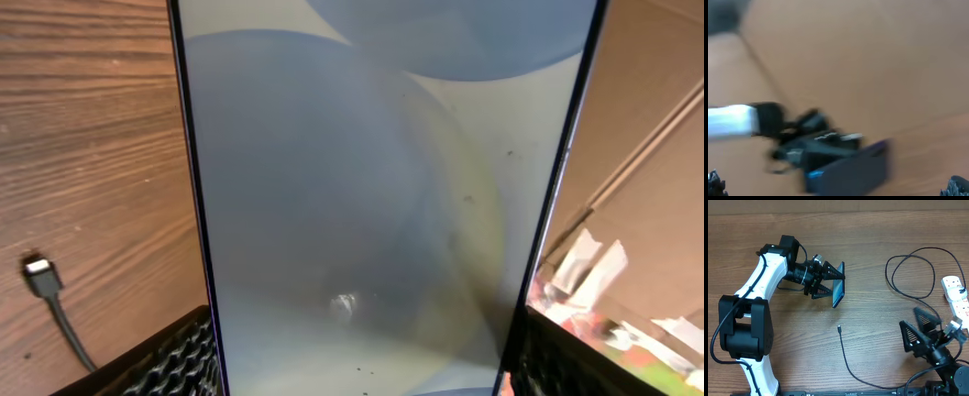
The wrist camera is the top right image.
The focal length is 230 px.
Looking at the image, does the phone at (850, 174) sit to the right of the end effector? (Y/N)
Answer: Y.
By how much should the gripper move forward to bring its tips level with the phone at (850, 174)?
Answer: 0.181 m.
